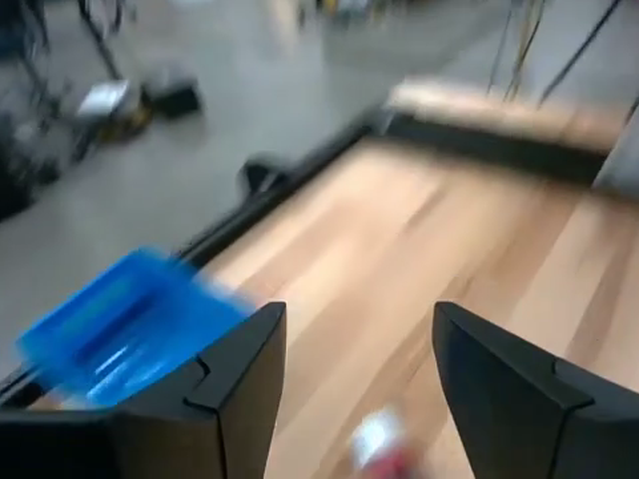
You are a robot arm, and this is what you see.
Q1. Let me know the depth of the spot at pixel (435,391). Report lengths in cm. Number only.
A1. 29.5

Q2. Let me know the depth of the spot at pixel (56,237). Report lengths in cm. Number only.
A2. 212.5

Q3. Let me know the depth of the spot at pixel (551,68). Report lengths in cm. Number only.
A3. 240.2

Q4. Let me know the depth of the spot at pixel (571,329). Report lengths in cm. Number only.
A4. 31.3

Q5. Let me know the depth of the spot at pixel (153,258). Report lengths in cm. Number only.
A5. 36.7

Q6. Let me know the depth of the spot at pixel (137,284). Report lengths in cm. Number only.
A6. 38.6

